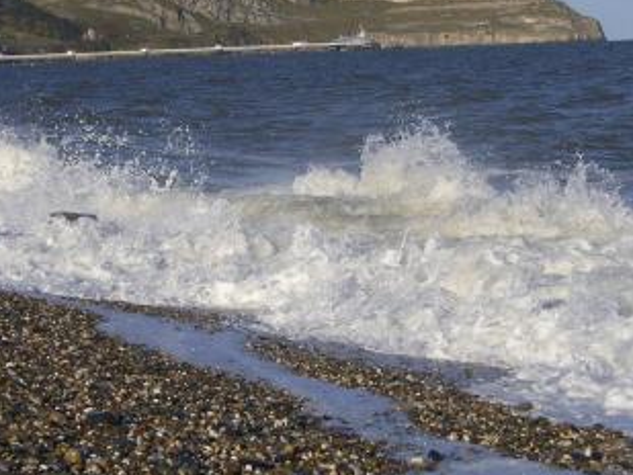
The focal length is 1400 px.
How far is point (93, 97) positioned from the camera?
50.3m

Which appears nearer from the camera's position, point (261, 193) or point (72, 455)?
point (72, 455)

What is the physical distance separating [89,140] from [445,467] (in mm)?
25299

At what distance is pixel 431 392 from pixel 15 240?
822 centimetres

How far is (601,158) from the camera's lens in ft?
80.7

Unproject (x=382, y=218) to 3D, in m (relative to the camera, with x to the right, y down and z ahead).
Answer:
(0.82, -0.24, 17.56)

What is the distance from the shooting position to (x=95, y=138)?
105 ft

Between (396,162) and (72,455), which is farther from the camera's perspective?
(396,162)

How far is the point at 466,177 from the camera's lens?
19.5 metres

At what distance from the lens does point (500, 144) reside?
28.3 m

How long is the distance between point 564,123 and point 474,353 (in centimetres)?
2223

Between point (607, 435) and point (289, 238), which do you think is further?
point (289, 238)

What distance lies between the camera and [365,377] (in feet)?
29.4

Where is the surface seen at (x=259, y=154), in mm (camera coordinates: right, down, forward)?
(-1135, -1643, 27896)

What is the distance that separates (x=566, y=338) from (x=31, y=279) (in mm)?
6123

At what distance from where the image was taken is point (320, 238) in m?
14.7

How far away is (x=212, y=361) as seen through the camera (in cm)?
947

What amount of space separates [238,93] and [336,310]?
41007 millimetres

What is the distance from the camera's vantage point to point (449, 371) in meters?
9.57

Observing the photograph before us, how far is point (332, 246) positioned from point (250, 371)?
16.8 ft

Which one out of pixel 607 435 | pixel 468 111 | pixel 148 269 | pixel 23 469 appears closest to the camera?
pixel 23 469

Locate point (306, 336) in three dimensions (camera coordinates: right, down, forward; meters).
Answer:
(-0.08, 0.78, 10.95)

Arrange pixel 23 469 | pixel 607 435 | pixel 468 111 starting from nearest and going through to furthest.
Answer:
pixel 23 469 → pixel 607 435 → pixel 468 111
